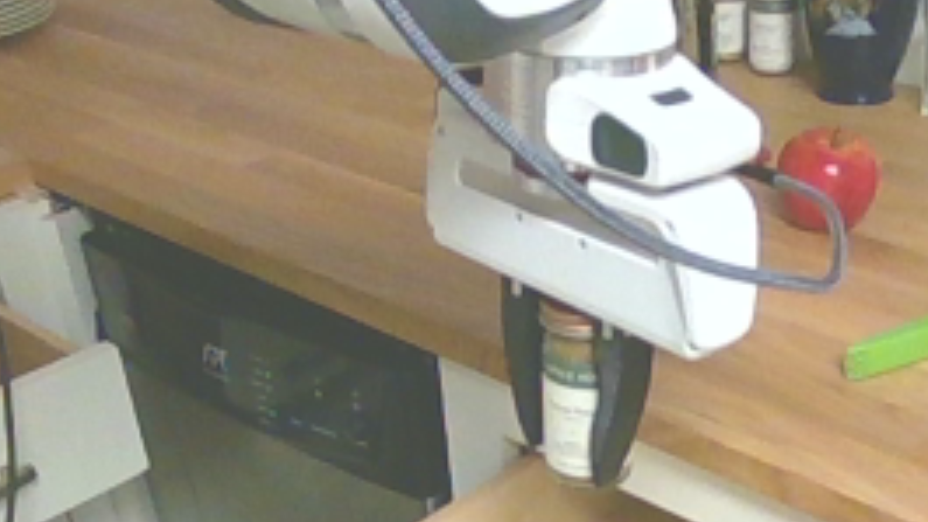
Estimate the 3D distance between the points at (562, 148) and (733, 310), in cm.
10.3
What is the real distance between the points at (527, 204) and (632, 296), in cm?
7.8
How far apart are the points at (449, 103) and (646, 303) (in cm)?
16.5
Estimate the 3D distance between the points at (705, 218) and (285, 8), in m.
0.190
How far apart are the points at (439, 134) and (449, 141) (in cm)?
0.8
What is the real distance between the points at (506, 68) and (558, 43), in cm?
3.0
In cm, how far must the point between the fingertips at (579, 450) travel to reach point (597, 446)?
3.2
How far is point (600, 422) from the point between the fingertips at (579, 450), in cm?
4.3
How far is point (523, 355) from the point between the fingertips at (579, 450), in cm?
5.8
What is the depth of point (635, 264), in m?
0.610
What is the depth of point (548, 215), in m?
0.643
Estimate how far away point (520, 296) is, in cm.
69.0
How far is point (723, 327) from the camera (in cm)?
59.8
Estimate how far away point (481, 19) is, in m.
0.498
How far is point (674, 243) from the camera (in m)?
0.583
